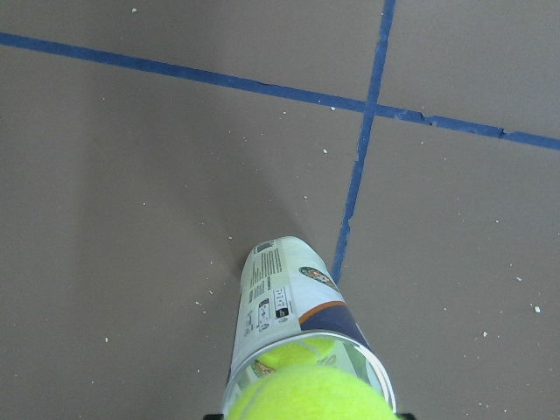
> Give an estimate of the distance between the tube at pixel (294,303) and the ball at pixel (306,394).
78 millimetres
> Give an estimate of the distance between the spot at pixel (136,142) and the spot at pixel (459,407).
409 millimetres
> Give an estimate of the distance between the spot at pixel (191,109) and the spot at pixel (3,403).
335 millimetres
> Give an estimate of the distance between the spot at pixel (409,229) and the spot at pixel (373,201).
45 millimetres
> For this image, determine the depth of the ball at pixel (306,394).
143 millimetres
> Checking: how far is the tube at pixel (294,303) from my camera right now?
220 millimetres
